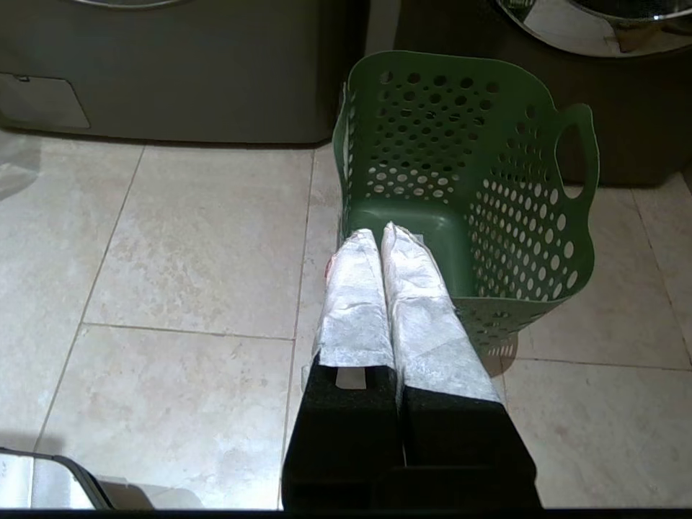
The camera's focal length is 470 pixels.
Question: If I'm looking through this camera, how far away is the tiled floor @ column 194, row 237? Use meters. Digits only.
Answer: 0.807

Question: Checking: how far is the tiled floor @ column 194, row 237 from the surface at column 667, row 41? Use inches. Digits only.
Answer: 31.1

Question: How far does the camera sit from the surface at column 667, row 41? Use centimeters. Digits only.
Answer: 66.3

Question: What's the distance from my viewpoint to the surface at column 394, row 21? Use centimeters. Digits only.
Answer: 69.3

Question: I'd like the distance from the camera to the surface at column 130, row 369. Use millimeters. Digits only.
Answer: 677

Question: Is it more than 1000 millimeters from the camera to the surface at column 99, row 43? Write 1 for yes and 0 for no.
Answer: 0

